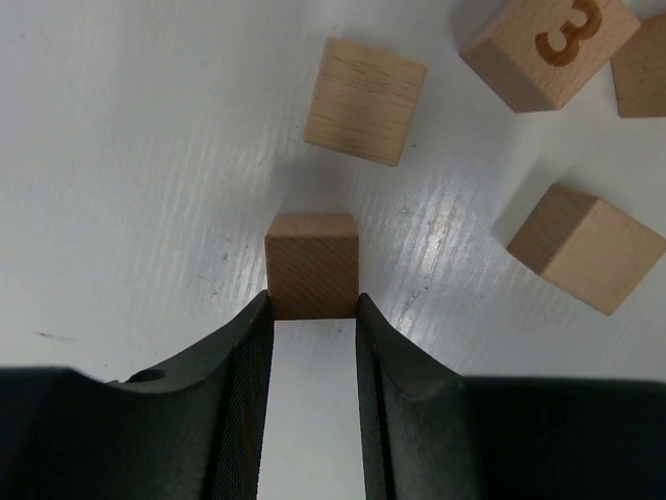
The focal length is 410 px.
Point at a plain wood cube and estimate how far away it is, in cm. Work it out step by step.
Position in the image: (312, 260)
Edge pixels: (266, 266), (358, 266)
Apparent size = 358 - 266 = 92 px
Physical size ≈ 2.9 cm
Distance from the camera = focal length * physical size / apparent size = 410 * 2.9 / 92 = 12.9 cm
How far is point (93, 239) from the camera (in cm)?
16.2
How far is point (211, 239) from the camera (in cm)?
16.0
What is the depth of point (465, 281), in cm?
16.3
